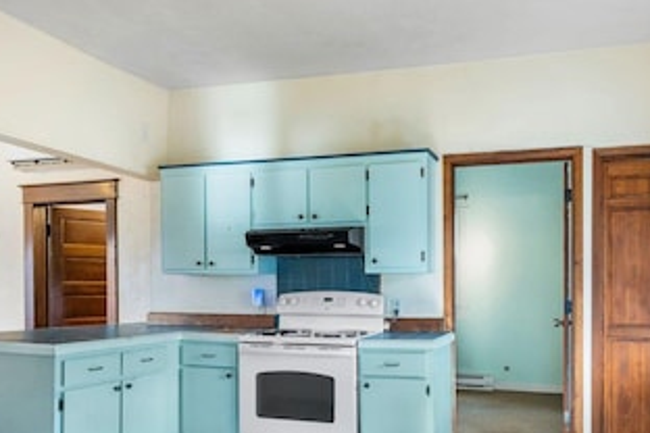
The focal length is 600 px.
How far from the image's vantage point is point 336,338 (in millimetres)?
3521

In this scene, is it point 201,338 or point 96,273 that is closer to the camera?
point 201,338

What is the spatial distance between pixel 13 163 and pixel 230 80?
6.93 ft

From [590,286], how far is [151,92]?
345cm

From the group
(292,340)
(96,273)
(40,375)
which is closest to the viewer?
(40,375)

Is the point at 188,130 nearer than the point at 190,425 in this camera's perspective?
No

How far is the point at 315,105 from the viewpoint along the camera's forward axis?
4.44m

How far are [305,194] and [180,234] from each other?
100 centimetres

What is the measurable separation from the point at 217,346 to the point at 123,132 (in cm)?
171

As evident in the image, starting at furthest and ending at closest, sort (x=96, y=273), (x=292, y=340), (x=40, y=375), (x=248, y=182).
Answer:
1. (x=96, y=273)
2. (x=248, y=182)
3. (x=292, y=340)
4. (x=40, y=375)

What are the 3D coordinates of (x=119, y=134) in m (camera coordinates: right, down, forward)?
(-1.42, -0.55, 4.41)

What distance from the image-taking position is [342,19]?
352cm

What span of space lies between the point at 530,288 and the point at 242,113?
3.59 meters

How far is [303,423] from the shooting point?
3.49 meters

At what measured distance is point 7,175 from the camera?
5.50 metres

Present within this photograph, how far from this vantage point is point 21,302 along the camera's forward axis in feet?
17.4

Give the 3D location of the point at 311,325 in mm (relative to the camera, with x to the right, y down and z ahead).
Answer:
(-83, 744, 3957)

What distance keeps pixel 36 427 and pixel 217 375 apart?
1115 mm

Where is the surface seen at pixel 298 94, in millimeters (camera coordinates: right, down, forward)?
(-173, -856, 4498)

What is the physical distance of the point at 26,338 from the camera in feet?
10.9

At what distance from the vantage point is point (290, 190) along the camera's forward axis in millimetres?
4085

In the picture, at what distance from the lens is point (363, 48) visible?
393cm

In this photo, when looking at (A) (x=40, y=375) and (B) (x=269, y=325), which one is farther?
(B) (x=269, y=325)
